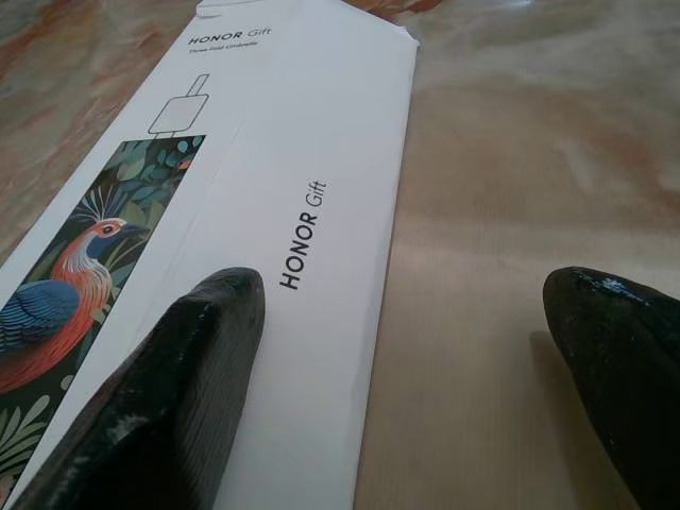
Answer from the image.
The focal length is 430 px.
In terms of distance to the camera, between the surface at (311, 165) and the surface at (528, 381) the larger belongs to the surface at (311, 165).
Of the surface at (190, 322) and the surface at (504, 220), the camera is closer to the surface at (190, 322).
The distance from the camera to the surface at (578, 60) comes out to 17.3 centimetres.
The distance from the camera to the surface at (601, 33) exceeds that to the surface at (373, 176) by 3.3 centimetres.
